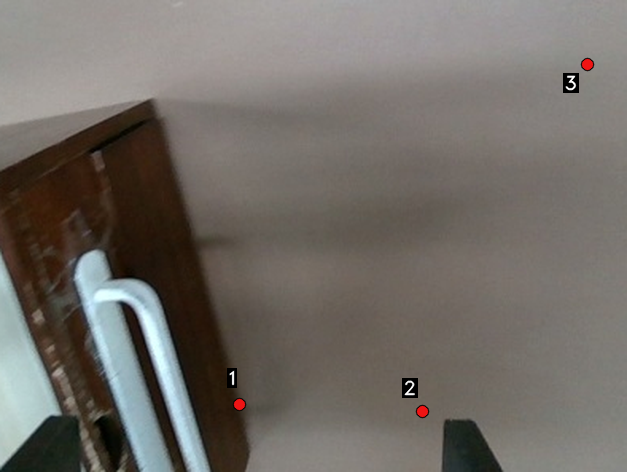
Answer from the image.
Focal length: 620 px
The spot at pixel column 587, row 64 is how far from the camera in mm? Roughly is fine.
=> 430
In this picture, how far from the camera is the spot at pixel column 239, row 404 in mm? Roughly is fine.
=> 593
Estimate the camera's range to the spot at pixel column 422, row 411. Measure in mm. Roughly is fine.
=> 571
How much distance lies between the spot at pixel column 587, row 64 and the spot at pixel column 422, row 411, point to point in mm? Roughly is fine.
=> 327
